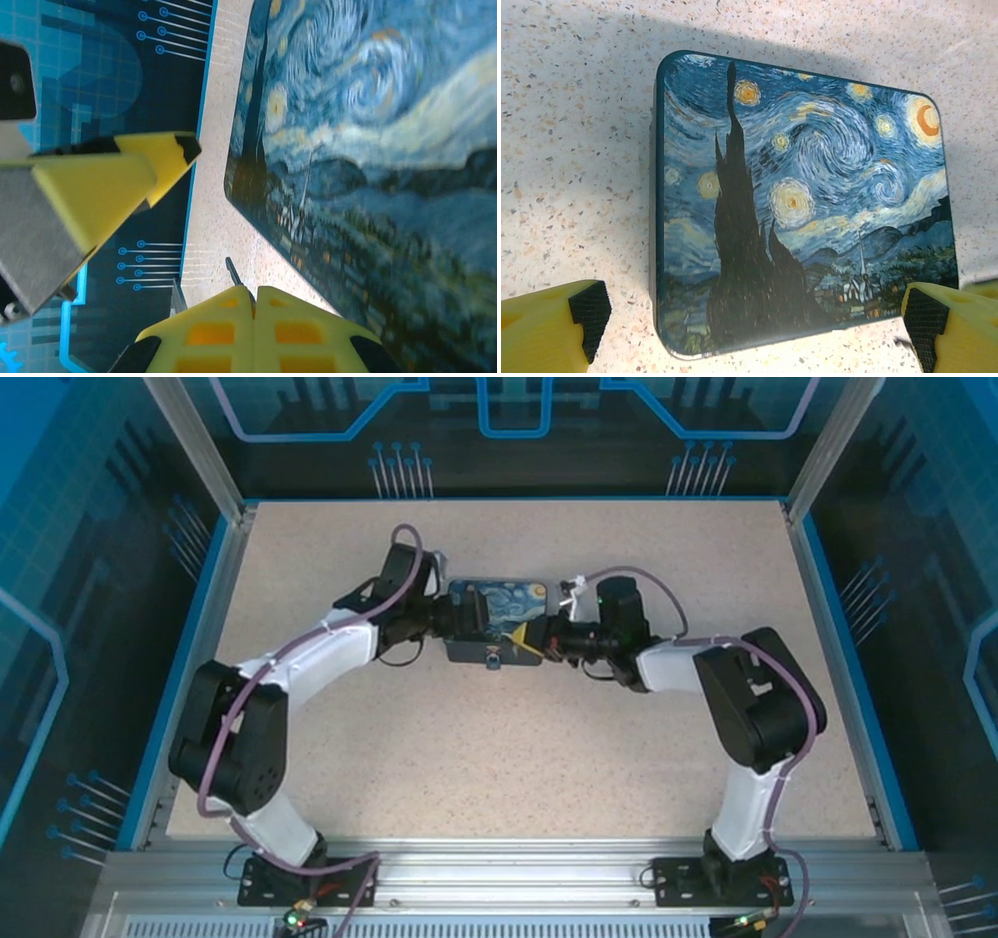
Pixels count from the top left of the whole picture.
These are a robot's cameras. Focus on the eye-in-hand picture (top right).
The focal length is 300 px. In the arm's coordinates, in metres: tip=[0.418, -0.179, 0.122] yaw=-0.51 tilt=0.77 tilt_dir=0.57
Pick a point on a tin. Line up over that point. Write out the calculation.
Tin: at (796, 210)
Going straight down, the gripper lands at: (719, 283)
Offset right in the image ≈ 0.036 m
Offset up in the image ≈ 0.032 m
Image right, in the arm's axes = (cos(yaw), sin(yaw)) = (cos(-0.51), sin(-0.51)) = (0.873, -0.488)
Image up, in the arm's axes = (-sin(yaw), cos(yaw)) = (0.488, 0.873)
Move = offset right × image right + offset up × image up = 0.036 × (0.873, -0.488) + 0.032 × (0.488, 0.873) = (0.047, 0.010) m
Target = tip + move = (0.418, -0.179) + (0.047, 0.010) = (0.465, -0.169) m
Distance to move = √(0.047² + 0.010²) = 0.048 m
Lined up to begin with (within 0.02 m)? 0.048 ≥ 0.02, so no
